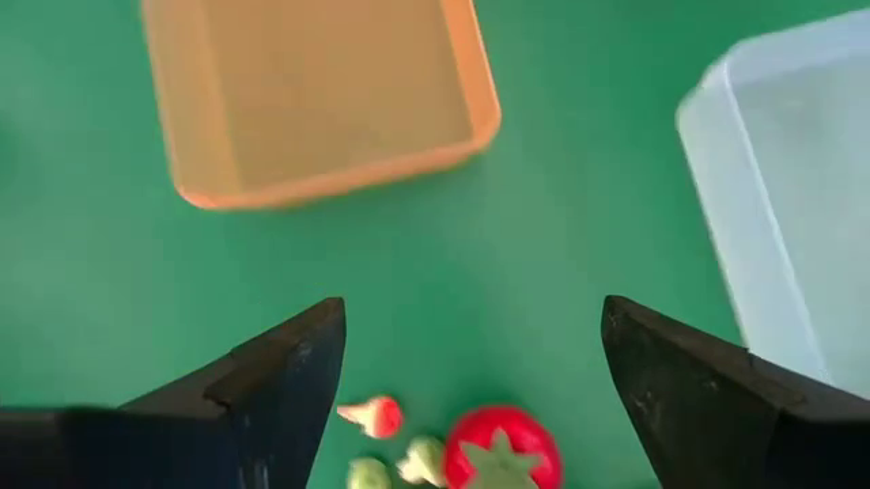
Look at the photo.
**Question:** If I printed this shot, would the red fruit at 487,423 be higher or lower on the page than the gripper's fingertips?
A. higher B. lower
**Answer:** B

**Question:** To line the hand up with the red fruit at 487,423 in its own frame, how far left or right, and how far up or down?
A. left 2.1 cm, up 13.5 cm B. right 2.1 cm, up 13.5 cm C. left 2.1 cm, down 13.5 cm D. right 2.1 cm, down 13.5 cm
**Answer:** D

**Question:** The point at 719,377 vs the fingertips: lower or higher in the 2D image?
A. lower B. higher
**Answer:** A

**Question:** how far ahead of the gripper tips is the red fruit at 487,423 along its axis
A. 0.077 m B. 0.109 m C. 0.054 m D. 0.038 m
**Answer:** B

